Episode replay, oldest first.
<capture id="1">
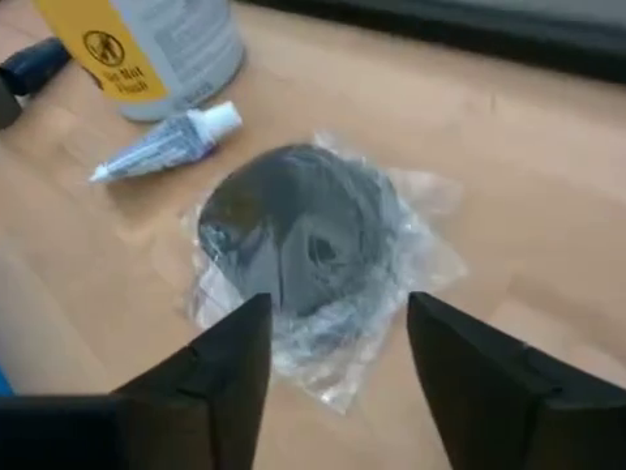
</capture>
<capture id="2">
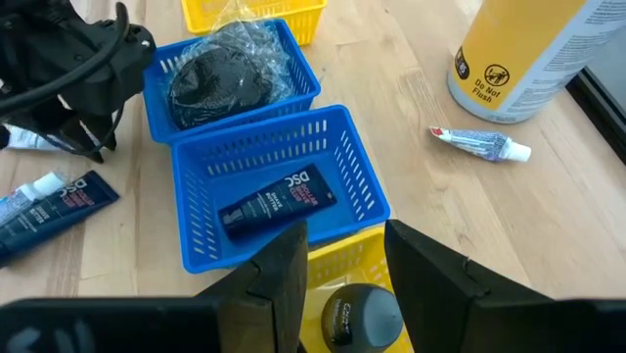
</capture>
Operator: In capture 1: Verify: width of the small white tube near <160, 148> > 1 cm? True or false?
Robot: true
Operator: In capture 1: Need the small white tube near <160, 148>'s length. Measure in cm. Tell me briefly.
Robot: I'd say 9.1 cm.
